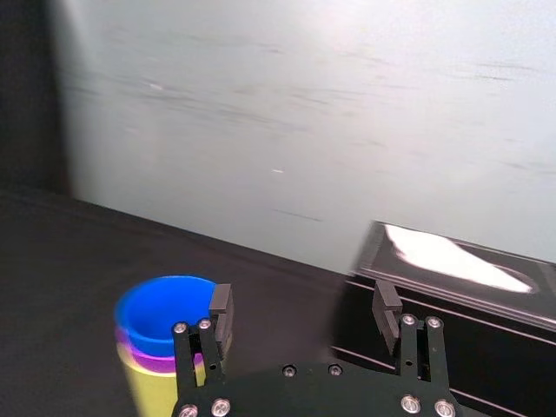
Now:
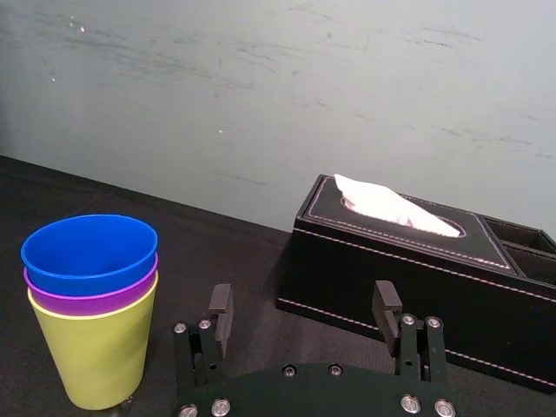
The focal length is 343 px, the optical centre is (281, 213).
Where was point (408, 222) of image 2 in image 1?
[468, 276]
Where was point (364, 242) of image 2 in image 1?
[420, 298]
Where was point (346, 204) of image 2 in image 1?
[397, 254]
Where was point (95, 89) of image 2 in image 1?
[165, 136]
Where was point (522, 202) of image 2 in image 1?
out of view
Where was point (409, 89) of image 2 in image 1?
[467, 125]
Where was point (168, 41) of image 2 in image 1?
[229, 92]
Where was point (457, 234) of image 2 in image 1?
[526, 289]
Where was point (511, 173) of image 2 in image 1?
out of view
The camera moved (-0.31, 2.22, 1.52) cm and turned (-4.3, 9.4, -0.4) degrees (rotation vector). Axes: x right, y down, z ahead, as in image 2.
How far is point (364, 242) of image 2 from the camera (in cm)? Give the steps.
Same point in image 1: (420, 298)
Lens distortion: small
Corrected for the turn = (420, 298) rotated by (4.3, -9.4, 0.4) degrees = (356, 268)
Parallax in y = 268 - 242 = 26 px
Pixels from centre = 268 - 213 = 55 px
Depth = (focal length * move down - pixels from centre * move ahead) / parallax = (343 * 2.22 - 55 * 1.52) / 26 = (761.46 - 83.6) / 26 = 677.86 / 26 = 26.1 cm
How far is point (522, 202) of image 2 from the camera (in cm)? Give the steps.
Same point in image 1: out of view, so can't triangulate
Estimated depth: about 59.8 cm
